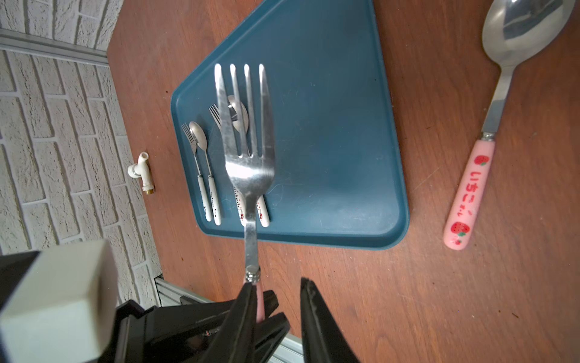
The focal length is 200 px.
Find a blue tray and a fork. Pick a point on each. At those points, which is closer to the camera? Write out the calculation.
Blue tray: pixel (337, 195), depth ~ 22.1 cm
Fork: pixel (184, 126), depth ~ 39.3 cm
Comparison: 22.1 < 39.3
Answer: blue tray
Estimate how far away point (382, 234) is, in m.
0.20
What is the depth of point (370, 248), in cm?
19.8
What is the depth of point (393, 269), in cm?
20.1
